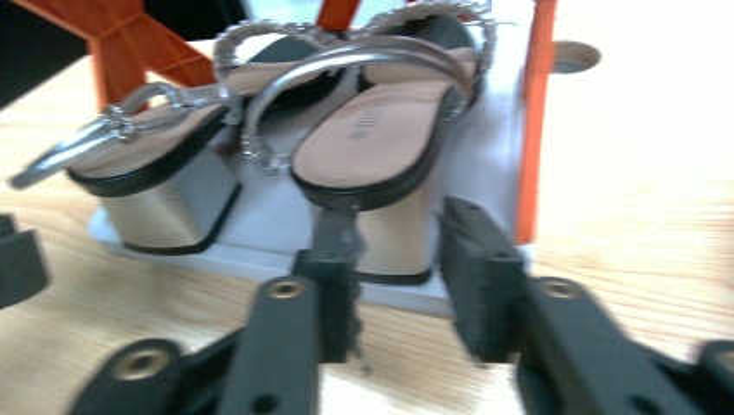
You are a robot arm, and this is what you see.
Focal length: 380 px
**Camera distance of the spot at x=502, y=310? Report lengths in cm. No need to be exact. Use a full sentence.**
Seen from the camera, the spot at x=502, y=310 lies at a depth of 7 cm.

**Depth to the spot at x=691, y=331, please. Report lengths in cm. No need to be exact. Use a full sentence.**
From where the picture was taken, the spot at x=691, y=331 is about 13 cm away.

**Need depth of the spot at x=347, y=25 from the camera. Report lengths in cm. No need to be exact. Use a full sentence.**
In this image, the depth of the spot at x=347, y=25 is roughly 32 cm.

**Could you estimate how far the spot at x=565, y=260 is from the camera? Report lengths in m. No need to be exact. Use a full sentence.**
The distance between the lens and the spot at x=565, y=260 is 0.16 m.

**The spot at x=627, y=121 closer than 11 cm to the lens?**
No

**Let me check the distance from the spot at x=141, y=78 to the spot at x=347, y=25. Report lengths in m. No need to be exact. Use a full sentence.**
In the real scene, the spot at x=141, y=78 and the spot at x=347, y=25 are separated by 0.17 m, point to point.

